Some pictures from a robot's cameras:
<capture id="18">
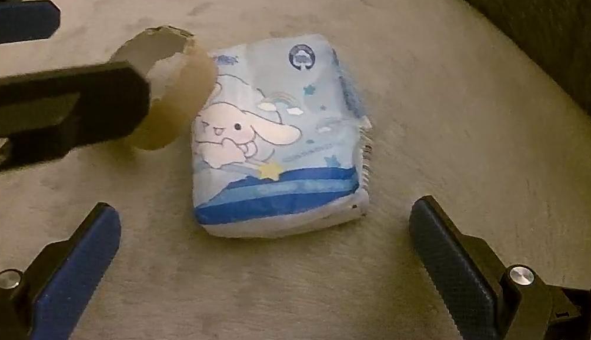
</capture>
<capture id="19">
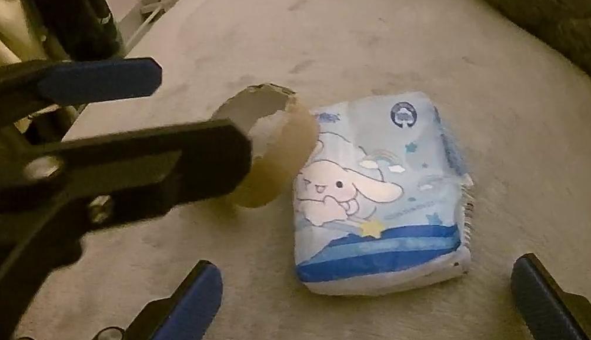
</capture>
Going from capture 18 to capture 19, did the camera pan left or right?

Left.

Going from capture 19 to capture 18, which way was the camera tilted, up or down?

Down.

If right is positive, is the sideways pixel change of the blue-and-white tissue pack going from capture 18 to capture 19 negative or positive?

Positive.

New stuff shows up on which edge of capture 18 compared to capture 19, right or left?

Right.

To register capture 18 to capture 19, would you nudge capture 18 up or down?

Down.

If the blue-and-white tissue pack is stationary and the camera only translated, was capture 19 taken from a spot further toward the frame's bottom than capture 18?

No.

